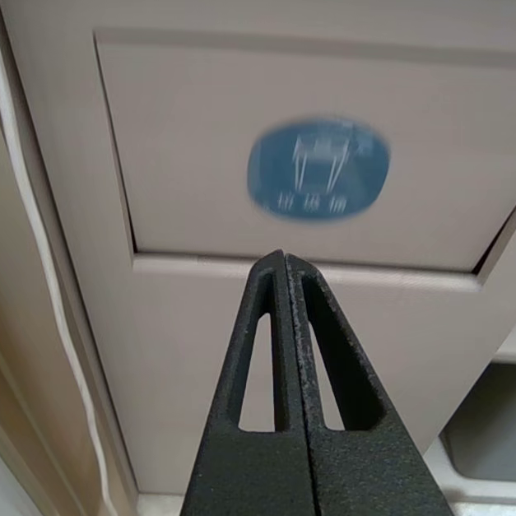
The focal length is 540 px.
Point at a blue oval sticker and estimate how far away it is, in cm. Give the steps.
Pixel: (320, 159)
Endpoints: (248, 169), (388, 169)
Span in the image = 388 - 248 = 140 px
Actual span ≈ 10.3 cm
Distance from the camera = focal length * actual span / span in the image = 540 * 10.3 / 140 = 39.7 cm
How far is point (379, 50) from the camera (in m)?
0.313
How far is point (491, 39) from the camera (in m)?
0.303
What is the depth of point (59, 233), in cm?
43.9
